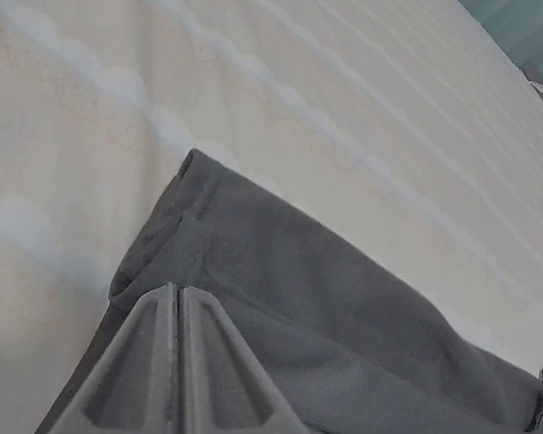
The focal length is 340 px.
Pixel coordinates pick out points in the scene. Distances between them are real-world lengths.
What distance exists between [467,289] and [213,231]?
236 millimetres

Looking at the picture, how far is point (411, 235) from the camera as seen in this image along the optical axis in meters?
0.25

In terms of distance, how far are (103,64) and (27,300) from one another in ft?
0.36

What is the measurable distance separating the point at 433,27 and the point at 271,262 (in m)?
0.57

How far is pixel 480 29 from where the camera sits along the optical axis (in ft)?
2.94

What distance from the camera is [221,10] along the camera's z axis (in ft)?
0.66

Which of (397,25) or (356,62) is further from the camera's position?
(397,25)

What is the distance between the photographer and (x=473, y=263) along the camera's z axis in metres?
0.29

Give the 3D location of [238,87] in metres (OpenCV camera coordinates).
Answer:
(-0.017, -0.074, 0.187)

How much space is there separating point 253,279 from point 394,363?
0.09 metres

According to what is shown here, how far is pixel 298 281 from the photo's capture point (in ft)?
0.51

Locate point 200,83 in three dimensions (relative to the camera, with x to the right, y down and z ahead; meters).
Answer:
(-0.036, -0.070, 0.170)

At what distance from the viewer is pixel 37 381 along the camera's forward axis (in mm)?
93

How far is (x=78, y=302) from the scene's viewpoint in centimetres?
10.8

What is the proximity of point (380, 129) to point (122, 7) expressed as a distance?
8.26 inches

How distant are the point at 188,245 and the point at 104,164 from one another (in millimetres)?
47

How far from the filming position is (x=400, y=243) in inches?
9.24

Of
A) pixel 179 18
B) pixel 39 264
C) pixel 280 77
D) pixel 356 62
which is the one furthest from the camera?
pixel 356 62

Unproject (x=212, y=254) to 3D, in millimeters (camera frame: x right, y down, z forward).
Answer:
(-22, 15, 133)

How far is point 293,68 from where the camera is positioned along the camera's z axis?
8.91 inches

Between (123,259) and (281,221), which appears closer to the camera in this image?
(123,259)

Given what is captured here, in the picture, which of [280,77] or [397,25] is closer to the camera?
[280,77]

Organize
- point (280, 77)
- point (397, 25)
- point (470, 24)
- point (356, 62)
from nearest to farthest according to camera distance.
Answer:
point (280, 77), point (356, 62), point (397, 25), point (470, 24)
